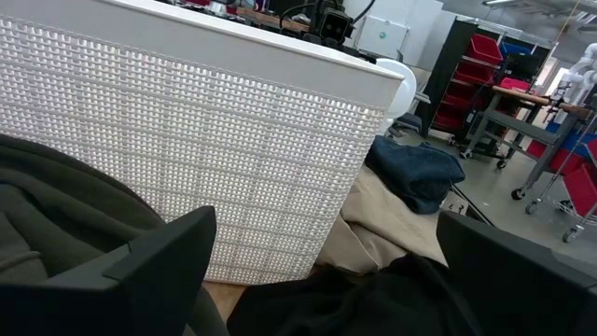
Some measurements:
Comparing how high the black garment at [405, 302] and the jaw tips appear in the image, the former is lower.
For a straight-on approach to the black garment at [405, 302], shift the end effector 6.6 cm right and 11.2 cm down.
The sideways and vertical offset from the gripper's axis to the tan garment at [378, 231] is 7.1 cm right and 11.6 cm down.
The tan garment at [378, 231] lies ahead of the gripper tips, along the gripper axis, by 17.7 cm.
